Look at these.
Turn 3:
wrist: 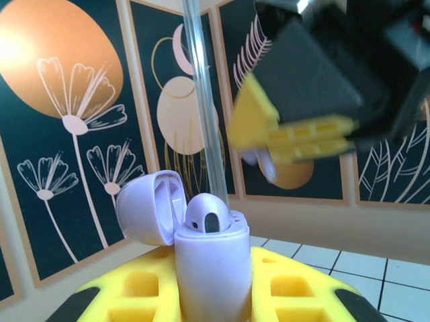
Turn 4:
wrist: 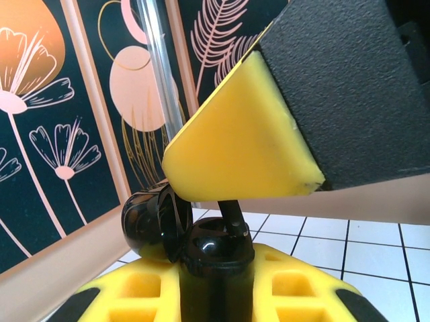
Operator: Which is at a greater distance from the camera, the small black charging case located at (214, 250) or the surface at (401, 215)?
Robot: surface at (401, 215)
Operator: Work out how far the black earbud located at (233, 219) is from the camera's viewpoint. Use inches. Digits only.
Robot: 3.1
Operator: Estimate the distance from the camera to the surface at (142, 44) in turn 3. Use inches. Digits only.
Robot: 28.9
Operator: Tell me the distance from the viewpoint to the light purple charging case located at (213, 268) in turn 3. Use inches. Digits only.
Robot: 2.8
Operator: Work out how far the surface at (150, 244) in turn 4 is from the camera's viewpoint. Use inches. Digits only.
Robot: 2.7
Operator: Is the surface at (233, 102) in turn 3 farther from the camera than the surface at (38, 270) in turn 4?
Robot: Yes
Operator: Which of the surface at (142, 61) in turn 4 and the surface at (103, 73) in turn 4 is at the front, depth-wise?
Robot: surface at (103, 73) in turn 4
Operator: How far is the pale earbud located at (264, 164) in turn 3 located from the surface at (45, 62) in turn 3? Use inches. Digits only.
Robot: 22.7
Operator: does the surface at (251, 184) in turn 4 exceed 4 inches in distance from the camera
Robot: No
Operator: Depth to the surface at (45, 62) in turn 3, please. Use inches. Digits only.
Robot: 21.4
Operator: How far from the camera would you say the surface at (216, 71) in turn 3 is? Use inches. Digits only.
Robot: 34.4
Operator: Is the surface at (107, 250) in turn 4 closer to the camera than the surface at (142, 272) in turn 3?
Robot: No
